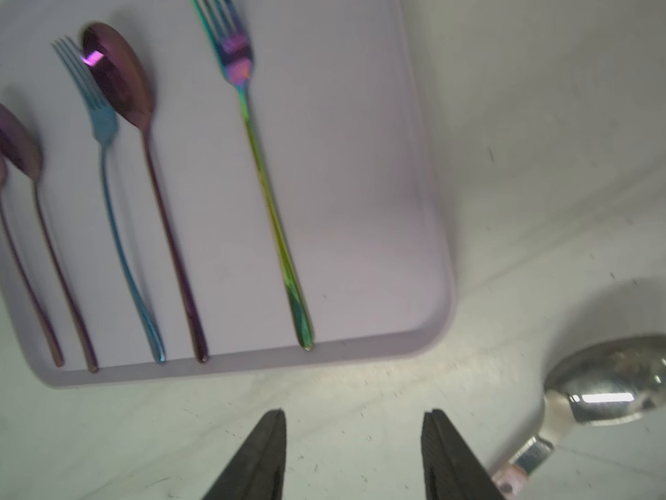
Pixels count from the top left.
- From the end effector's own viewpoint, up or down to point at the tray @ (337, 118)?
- Head up to aim at the tray.
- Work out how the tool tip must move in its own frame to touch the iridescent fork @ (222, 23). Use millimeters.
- It's 82 millimeters left, 120 millimeters up and 155 millimeters forward in the gripper's frame.
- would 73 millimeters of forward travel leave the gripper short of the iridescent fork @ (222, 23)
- Yes
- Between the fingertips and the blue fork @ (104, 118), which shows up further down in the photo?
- The fingertips are further down in the photo.
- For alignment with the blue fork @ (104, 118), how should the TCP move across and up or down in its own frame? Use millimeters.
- To center the blue fork @ (104, 118) on the tool axis, the gripper moves 183 millimeters left and 70 millimeters up.
